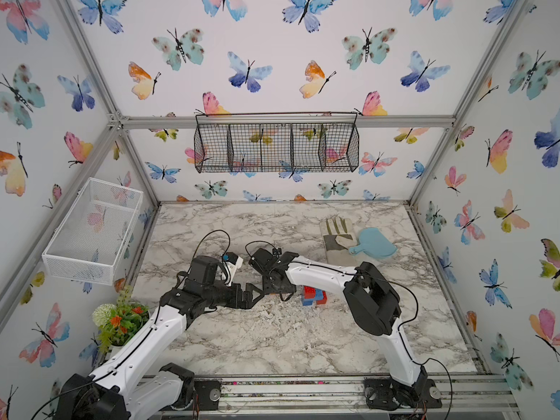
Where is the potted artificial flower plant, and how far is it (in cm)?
(117, 323), 69.1 cm
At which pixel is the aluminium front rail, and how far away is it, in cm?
(310, 393), 76.4 cm
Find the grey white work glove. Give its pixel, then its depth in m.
(343, 229), 1.123 m
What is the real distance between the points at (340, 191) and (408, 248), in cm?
37.5
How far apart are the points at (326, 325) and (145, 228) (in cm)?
86.2
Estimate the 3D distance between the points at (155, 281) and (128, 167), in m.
0.473
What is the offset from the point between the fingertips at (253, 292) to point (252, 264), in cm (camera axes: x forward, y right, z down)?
-1.2, -0.3, -8.4
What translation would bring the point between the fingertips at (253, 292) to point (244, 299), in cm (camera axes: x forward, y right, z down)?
-9.4, -1.8, -0.4
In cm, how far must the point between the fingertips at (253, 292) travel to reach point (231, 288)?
10.4
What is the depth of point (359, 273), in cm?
57.3
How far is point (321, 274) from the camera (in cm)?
61.1
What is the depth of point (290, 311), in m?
0.910
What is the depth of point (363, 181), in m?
1.172
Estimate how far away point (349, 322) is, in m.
0.888
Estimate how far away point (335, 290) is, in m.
0.576
